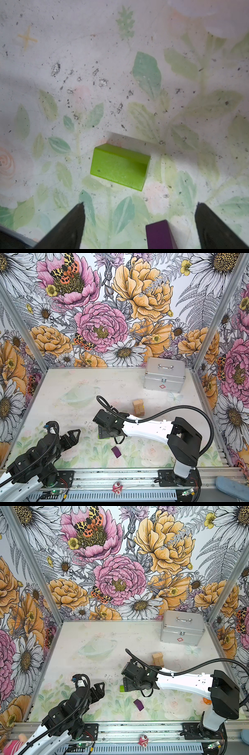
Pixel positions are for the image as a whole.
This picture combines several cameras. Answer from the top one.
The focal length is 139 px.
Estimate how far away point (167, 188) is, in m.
0.168
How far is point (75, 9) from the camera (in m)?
0.173
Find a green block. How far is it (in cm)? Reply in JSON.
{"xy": [120, 166], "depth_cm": 14.7}
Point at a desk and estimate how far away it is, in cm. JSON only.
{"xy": [161, 64], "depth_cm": 15.8}
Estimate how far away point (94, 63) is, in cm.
17.4
